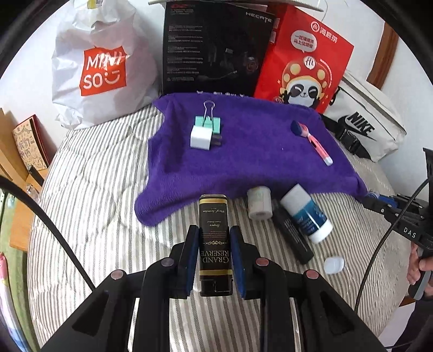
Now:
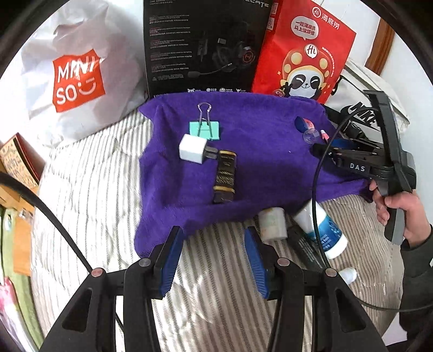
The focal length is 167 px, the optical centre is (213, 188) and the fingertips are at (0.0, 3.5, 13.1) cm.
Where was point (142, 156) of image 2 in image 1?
[151, 138]
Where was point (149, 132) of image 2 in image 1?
[160, 123]
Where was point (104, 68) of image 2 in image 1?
[129, 63]
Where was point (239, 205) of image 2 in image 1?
[231, 184]
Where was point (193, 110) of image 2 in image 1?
[199, 107]
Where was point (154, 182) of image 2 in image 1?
[159, 158]
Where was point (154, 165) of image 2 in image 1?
[160, 144]
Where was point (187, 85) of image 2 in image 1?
[197, 87]
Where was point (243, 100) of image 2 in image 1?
[244, 103]
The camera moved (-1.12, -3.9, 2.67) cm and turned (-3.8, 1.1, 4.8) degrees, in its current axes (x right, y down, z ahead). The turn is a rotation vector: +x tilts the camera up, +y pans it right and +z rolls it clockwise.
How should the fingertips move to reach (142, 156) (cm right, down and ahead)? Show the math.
Same point in image 1: (151, 138)
Lens distortion: too large to triangulate
Depth by eye ≈ 16.0 cm
Right of the camera ≈ -7.4 cm
Down from the camera ≈ -3.3 cm
Offset = (right, down, depth) - fingertips = (-7.4, -3.3, 16.0) - (0.0, 3.5, 13.1) = (-7.4, -6.8, 2.9) cm
Between the fingers? no
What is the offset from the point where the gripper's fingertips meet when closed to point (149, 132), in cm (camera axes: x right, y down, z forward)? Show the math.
Same point in image 1: (160, 123)
Lens distortion: too large to triangulate
Depth by eye ≈ 24.2 cm
Right of the camera ≈ -10.3 cm
Down from the camera ≈ -8.9 cm
Offset = (right, down, depth) - fingertips = (-10.3, -8.9, 24.2) - (0.0, 3.5, 13.1) = (-10.3, -12.4, 11.1) cm
Between the fingers? no
